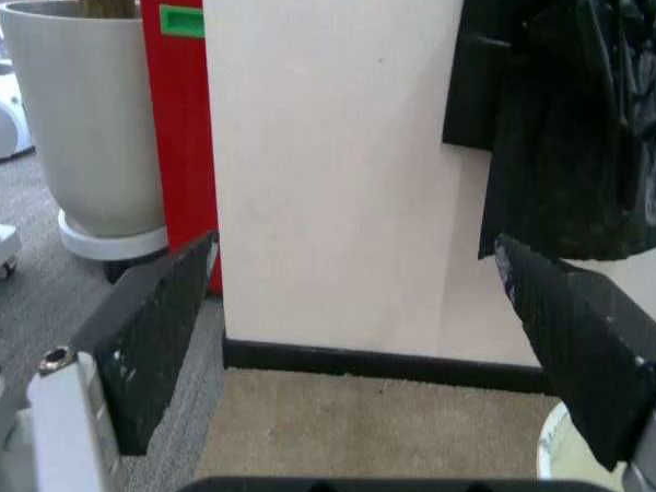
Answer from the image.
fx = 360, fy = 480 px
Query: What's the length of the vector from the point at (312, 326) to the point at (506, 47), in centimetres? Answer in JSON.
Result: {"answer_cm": 49.9}
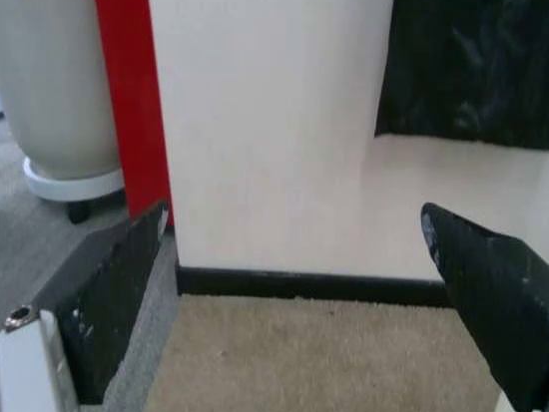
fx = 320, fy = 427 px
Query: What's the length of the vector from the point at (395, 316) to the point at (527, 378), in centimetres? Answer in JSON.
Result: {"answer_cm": 65.2}
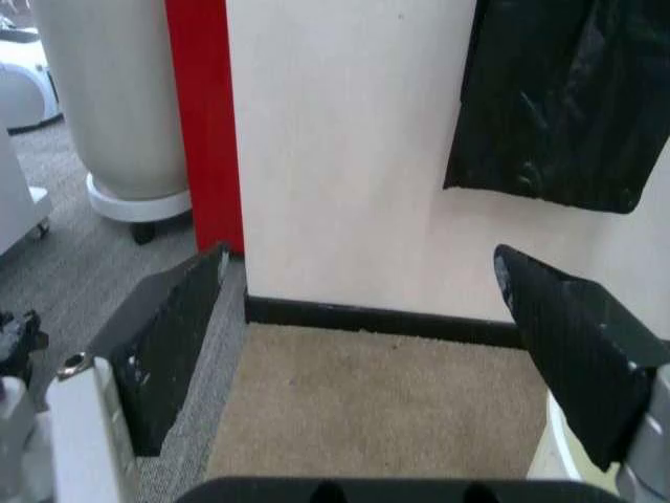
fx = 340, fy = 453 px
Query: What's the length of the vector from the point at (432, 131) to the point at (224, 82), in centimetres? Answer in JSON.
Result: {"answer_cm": 43.1}
